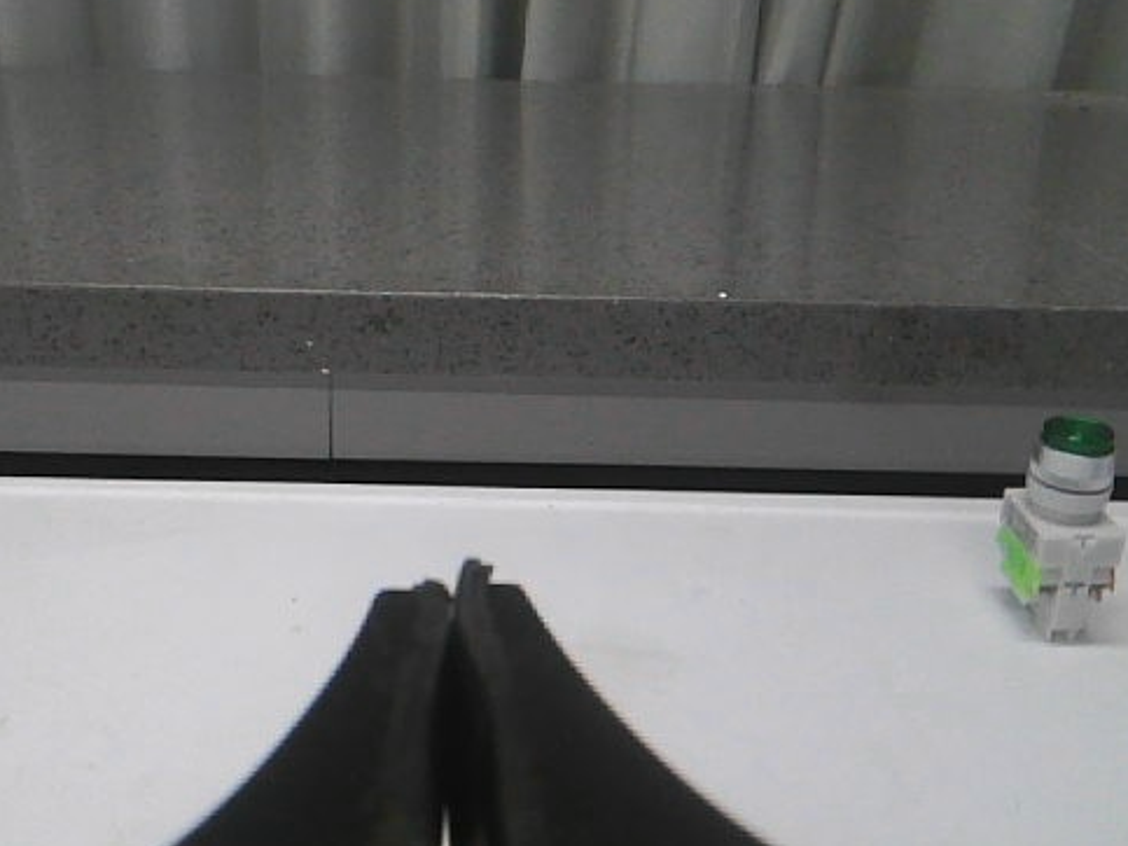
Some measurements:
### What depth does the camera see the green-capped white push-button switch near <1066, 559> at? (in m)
0.421 meters

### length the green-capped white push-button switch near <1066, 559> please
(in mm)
86 millimeters

